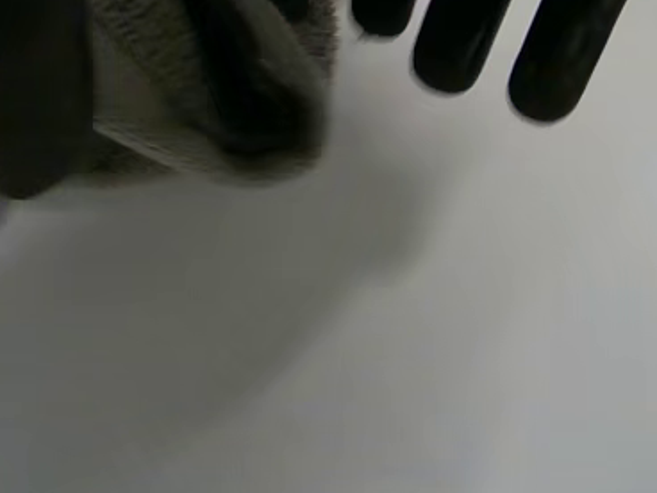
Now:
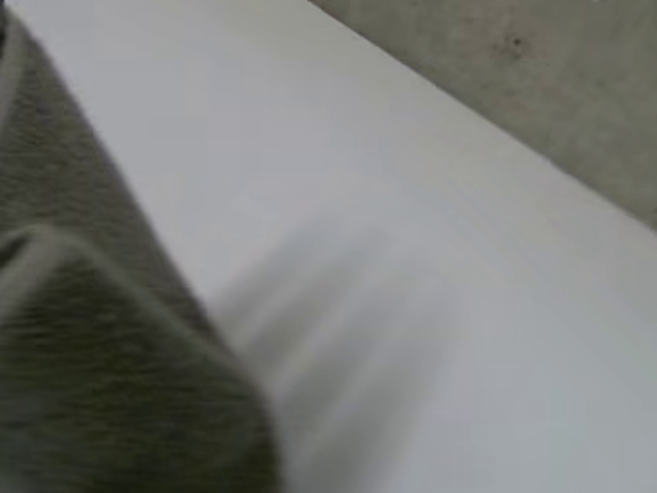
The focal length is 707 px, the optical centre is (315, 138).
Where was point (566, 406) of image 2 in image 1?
out of view
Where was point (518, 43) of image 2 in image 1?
out of view
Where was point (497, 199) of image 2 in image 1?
out of view
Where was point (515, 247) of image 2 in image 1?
out of view
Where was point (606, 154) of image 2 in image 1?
out of view
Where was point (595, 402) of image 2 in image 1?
out of view
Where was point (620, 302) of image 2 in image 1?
out of view
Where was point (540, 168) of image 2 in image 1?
out of view
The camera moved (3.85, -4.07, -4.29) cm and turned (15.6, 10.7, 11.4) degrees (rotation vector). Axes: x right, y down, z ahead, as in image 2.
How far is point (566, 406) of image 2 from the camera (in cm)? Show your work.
In image 1: out of view, so can't triangulate
Depth by eye ≈ 40.6 cm
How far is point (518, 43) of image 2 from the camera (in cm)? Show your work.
In image 1: out of view, so can't triangulate
Depth by eye ≈ 64.7 cm
